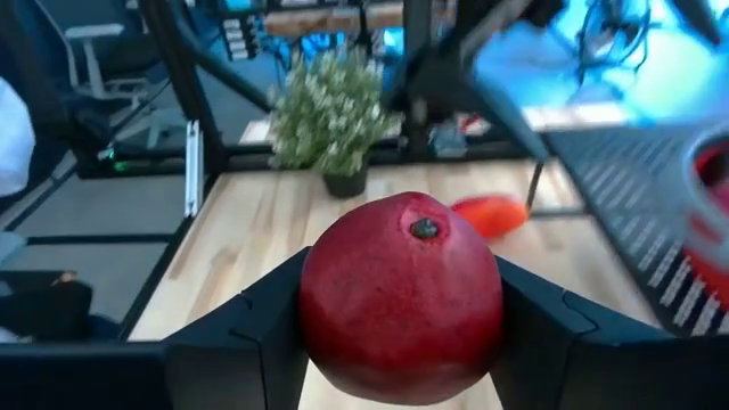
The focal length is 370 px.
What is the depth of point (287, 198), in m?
0.609
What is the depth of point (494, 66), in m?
2.962
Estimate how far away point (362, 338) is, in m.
0.066
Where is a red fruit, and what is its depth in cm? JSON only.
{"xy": [401, 306], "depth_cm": 6.5}
